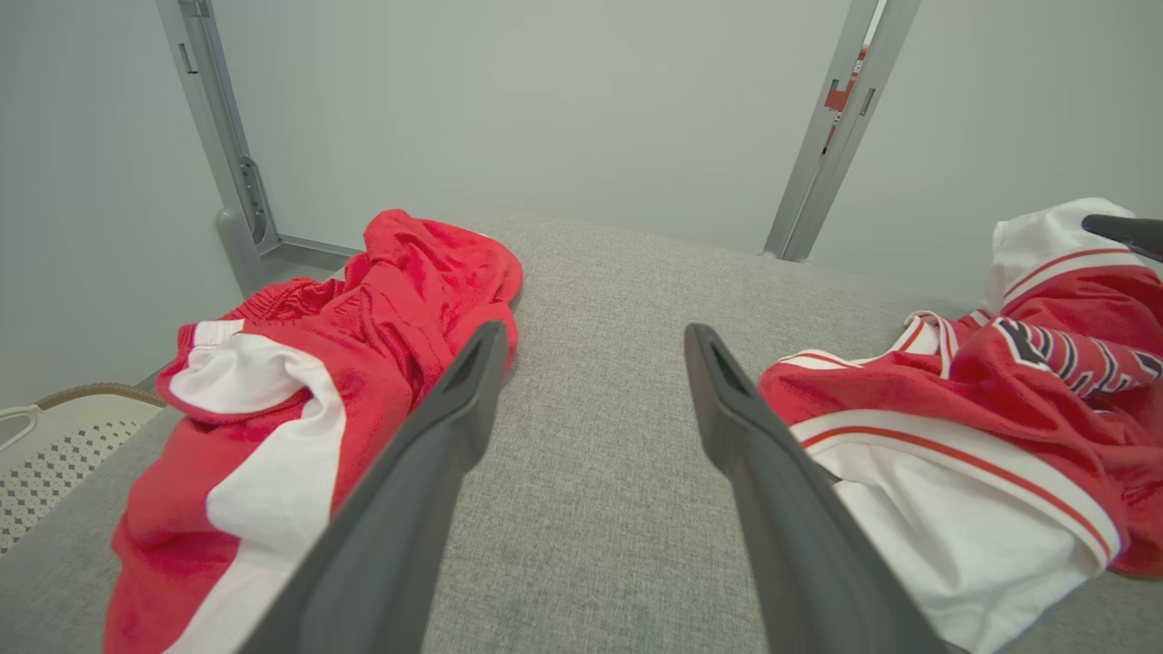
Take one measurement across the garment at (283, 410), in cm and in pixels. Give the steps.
Physical span ≈ 26.6 cm
Opposite edges: (116, 585), (457, 228)
Apparent span = √((457 − 116)² + (585 − 228)²) = 494 px
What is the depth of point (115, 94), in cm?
45.8
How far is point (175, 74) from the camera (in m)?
0.512
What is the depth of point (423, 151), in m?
0.760
